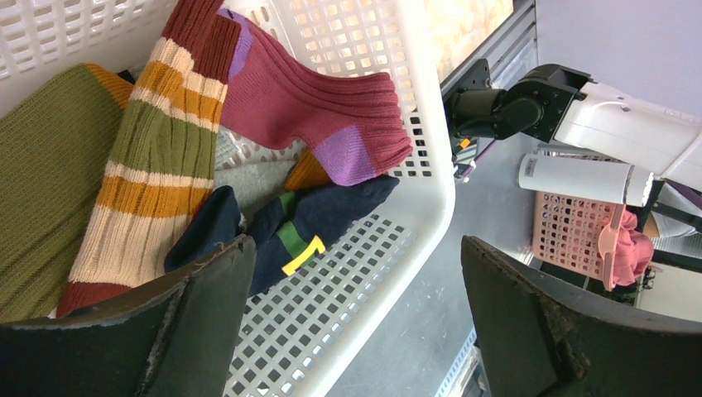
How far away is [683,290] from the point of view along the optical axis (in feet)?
14.621

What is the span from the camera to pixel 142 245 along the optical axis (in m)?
0.190

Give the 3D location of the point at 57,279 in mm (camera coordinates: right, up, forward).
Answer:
(-146, -39, 172)

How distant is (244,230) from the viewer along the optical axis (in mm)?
260

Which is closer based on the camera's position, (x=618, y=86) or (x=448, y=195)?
(x=448, y=195)

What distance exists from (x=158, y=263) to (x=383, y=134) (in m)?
0.168

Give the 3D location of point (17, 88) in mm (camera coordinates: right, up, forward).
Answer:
(-155, 50, 162)

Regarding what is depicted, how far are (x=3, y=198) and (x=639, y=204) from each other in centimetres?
76.3

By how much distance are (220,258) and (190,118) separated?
0.127m

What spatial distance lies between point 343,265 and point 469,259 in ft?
0.579

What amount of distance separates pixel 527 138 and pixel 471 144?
0.251 metres

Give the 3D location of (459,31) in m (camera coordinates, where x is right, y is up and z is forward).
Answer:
(0.135, 0.221, 0.471)

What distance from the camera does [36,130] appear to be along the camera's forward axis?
0.539 ft

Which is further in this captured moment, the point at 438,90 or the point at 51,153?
the point at 438,90

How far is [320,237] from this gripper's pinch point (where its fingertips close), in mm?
142

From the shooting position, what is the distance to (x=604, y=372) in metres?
0.063

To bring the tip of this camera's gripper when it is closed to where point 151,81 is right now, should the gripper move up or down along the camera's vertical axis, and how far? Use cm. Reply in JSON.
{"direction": "up", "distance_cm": 7.5}

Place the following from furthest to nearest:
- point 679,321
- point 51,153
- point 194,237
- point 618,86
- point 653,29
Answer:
point 618,86, point 653,29, point 194,237, point 51,153, point 679,321

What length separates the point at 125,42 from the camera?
19.4cm

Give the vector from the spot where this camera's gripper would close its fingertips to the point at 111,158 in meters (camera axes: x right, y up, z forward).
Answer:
(-0.118, 0.039, 0.021)

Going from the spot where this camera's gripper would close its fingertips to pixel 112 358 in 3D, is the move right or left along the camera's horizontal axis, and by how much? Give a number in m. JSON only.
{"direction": "left", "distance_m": 0.044}

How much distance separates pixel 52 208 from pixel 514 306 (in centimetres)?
20.2

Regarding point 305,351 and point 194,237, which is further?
point 305,351

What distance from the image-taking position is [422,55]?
0.825ft

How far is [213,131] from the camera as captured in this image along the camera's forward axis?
22.5cm

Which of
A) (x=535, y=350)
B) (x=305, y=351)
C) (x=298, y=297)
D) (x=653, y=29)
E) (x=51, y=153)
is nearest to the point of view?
(x=535, y=350)

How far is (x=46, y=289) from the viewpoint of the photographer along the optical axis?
0.170 metres
